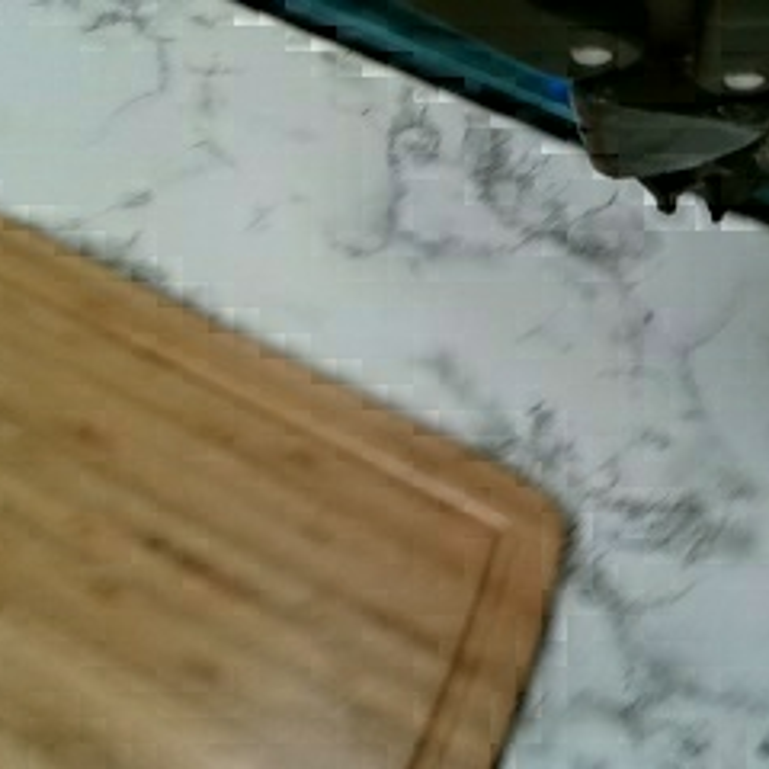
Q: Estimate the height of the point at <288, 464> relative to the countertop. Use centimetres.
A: 1.8cm.
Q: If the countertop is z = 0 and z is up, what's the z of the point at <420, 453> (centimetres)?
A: 1.8cm.
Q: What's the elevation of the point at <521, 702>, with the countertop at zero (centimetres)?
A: 0.0cm.
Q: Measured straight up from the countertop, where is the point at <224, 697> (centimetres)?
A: 1.8cm.
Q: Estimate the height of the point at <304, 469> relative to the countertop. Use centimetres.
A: 1.8cm.
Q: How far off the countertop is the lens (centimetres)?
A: 37.7cm.
